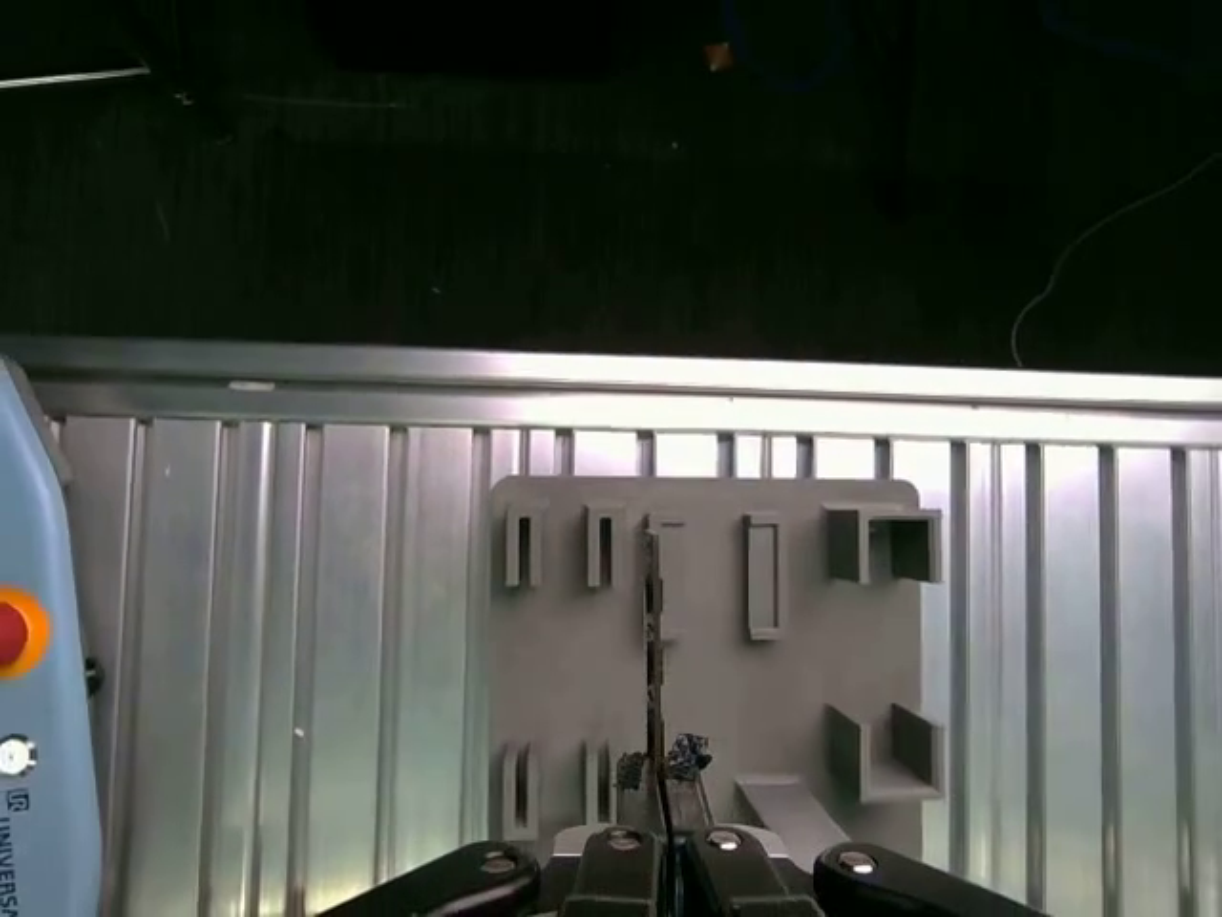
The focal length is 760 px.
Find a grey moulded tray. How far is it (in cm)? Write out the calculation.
Pixel: (791, 577)
Edge pixels: (489, 667), (918, 671)
Size in pixels = √((918 - 489)² + (671 - 667)²) = 429 px
Physical size ≈ 20.6 cm
Distance from the camera = focal length × physical size / size in pixels = 760 × 20.6 / 429 = 36.5 cm
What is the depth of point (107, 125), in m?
1.114
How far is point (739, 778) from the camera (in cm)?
35.6
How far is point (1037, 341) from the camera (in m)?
1.217
